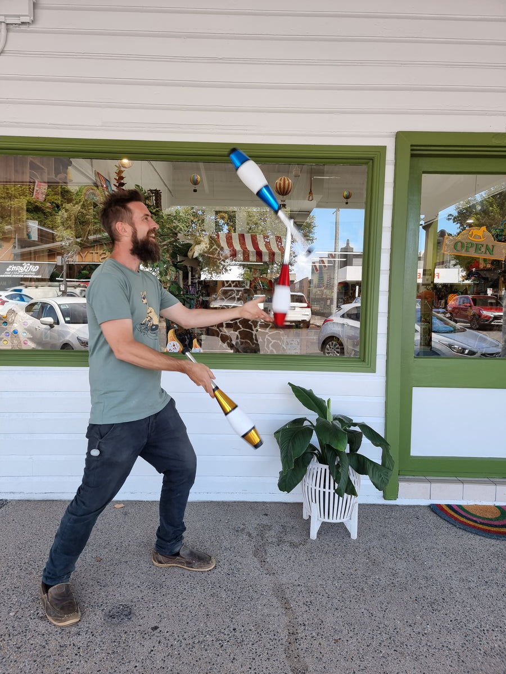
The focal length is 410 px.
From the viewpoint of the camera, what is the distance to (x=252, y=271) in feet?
13.5

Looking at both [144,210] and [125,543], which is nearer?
[144,210]

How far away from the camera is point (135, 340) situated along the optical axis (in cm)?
186

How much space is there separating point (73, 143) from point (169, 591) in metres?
2.85

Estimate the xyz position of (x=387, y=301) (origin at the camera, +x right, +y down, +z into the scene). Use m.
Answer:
(0.95, -0.25, 2.91)

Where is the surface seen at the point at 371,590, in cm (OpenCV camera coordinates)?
(61, 131, 212)

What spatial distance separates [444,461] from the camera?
10.1 feet

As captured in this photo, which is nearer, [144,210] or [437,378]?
[144,210]

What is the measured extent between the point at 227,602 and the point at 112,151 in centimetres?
287

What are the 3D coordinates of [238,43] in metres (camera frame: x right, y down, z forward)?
(-0.10, -1.96, 2.75)

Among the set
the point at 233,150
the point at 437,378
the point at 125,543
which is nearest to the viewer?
the point at 233,150

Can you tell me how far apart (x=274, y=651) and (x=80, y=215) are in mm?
3241

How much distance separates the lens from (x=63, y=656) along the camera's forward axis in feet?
5.65

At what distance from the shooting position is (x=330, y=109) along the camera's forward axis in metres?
2.80

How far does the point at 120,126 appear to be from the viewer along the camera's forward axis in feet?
9.25

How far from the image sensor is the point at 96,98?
9.16 feet

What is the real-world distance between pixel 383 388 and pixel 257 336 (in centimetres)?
114

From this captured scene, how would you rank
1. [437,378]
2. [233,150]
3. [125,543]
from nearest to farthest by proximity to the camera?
[233,150] < [125,543] < [437,378]

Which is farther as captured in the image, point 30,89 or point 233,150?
point 30,89

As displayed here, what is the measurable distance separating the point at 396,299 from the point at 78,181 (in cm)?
265

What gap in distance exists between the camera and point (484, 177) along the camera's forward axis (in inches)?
120

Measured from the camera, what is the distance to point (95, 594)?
206 cm

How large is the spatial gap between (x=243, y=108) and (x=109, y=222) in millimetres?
1446
